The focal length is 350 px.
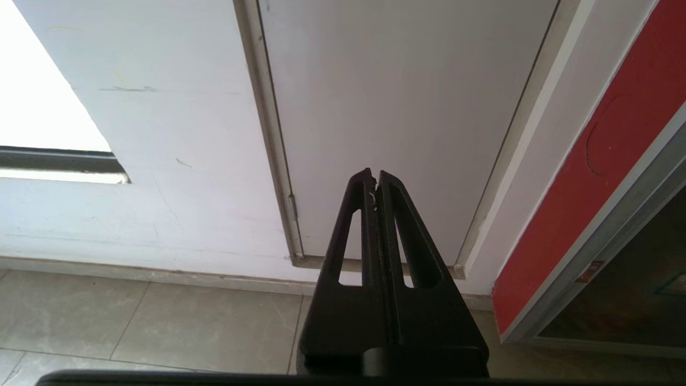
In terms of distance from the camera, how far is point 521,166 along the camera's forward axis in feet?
2.515

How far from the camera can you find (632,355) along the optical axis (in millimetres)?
1083

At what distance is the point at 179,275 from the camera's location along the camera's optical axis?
4.113 feet

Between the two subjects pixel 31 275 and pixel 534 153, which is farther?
pixel 31 275

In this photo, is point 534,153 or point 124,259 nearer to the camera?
point 534,153

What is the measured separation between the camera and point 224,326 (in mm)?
1188

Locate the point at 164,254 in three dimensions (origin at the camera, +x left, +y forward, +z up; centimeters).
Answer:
(61.4, 118.4, -20.9)

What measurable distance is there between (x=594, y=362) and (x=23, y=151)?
5.983ft

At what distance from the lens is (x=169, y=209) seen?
1.007 m

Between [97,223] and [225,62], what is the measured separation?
2.563ft

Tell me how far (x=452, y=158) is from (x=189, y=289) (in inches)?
41.06

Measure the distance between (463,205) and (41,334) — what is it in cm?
147.6

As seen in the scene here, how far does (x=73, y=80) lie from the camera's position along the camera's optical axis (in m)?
0.725

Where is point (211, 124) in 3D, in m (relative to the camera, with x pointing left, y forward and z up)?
(0.293, 0.774, 0.155)

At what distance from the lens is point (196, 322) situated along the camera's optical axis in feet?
3.934

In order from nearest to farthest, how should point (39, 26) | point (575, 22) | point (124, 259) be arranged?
point (575, 22), point (39, 26), point (124, 259)

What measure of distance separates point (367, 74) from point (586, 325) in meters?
0.840

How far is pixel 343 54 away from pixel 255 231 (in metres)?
0.595

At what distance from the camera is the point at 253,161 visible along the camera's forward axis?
845mm

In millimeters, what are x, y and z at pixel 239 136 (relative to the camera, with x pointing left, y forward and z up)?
(237, 795, 129)

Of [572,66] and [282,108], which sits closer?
[572,66]

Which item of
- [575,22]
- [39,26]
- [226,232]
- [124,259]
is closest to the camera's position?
[575,22]

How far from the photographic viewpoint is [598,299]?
2.594 ft
